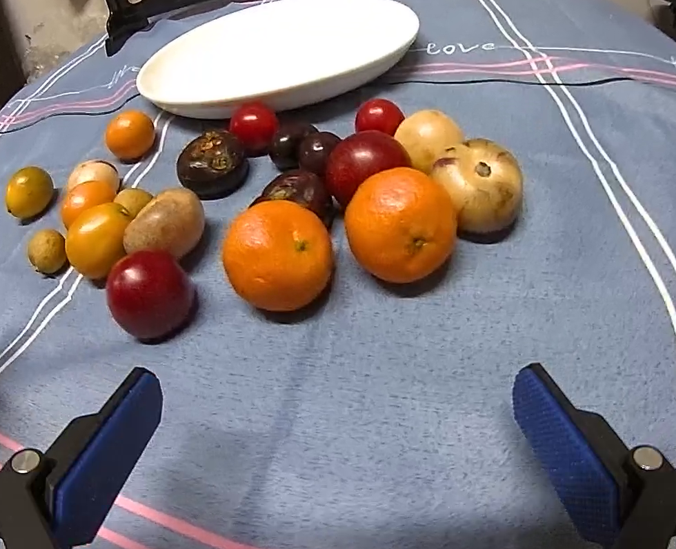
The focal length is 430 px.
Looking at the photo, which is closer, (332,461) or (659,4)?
(332,461)

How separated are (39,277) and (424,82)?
0.300 m

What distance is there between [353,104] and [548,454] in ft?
0.853

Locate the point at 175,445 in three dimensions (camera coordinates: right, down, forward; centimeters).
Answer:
(-5.8, 6.2, 13.5)

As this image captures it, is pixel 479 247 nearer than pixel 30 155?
Yes

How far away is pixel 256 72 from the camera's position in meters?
0.341

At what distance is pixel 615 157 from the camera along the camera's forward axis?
0.213m

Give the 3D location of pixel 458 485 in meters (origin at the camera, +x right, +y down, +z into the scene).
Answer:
(0.037, 0.065, 0.115)

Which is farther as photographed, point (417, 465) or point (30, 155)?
point (30, 155)

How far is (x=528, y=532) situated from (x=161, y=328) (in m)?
0.155

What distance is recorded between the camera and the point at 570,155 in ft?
0.718

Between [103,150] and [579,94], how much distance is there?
380mm

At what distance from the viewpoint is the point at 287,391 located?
149 millimetres

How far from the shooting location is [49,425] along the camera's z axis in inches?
5.55

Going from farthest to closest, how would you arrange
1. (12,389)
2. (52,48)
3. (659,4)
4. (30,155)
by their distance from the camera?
1. (52,48)
2. (659,4)
3. (30,155)
4. (12,389)

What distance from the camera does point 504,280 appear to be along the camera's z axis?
17.0cm

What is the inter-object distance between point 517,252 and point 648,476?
134 millimetres

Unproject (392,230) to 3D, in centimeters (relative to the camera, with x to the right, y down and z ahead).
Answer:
(2.0, -1.6, 15.4)

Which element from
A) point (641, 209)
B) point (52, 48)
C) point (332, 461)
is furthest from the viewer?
point (52, 48)

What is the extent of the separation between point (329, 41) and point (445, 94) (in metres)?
0.157

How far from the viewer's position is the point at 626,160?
20.9 cm

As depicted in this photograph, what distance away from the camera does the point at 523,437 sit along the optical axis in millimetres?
123

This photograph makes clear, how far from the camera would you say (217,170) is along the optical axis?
8.99 inches
